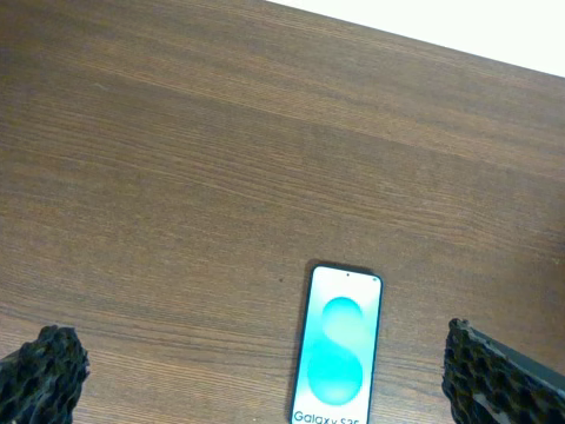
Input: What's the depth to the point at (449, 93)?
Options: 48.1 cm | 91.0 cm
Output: 48.1 cm
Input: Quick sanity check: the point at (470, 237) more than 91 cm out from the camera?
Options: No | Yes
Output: No
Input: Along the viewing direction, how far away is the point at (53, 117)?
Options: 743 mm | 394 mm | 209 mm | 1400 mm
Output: 394 mm
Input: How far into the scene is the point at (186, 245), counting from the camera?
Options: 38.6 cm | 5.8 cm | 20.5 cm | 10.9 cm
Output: 38.6 cm
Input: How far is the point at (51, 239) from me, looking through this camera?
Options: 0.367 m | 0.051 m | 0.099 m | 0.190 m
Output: 0.367 m
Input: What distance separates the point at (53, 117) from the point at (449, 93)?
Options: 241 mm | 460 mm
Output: 460 mm
